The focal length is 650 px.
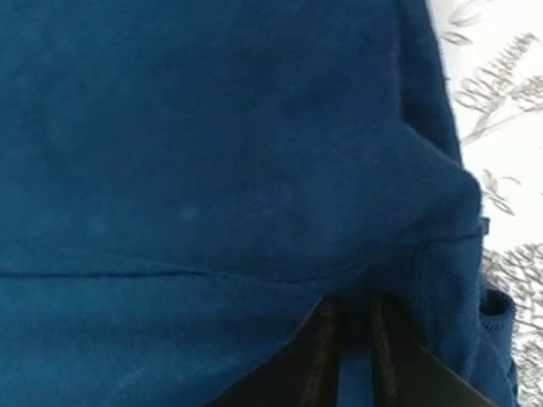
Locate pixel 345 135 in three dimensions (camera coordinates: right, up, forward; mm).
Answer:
(15, 13, 127)

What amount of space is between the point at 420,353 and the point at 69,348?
8.9 cm

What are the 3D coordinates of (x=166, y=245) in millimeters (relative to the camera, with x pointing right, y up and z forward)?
(-22, -9, 142)

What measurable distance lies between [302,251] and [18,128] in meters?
0.061

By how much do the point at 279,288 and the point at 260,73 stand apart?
0.161ft

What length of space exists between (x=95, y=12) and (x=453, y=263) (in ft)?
0.279

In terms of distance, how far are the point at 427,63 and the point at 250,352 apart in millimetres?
78

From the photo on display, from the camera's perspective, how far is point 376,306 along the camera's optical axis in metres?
0.136

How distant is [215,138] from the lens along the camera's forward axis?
0.130 m

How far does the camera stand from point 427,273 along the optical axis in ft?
0.447

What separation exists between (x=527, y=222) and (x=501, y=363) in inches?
1.43

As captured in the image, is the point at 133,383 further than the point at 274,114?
Yes

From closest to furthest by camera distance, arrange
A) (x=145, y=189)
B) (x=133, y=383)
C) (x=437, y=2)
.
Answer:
(x=437, y=2), (x=145, y=189), (x=133, y=383)

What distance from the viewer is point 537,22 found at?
0.380 feet

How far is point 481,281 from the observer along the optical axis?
0.147m

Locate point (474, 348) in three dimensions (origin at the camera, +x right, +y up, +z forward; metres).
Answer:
(0.044, -0.032, 0.136)

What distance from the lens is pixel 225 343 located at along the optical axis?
153 mm

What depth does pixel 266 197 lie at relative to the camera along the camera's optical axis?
135mm

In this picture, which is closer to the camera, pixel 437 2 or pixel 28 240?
pixel 437 2

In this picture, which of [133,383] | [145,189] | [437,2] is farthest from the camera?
[133,383]

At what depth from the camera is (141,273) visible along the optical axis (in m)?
0.146

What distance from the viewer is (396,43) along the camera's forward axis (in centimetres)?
11.8

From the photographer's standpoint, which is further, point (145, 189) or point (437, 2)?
point (145, 189)
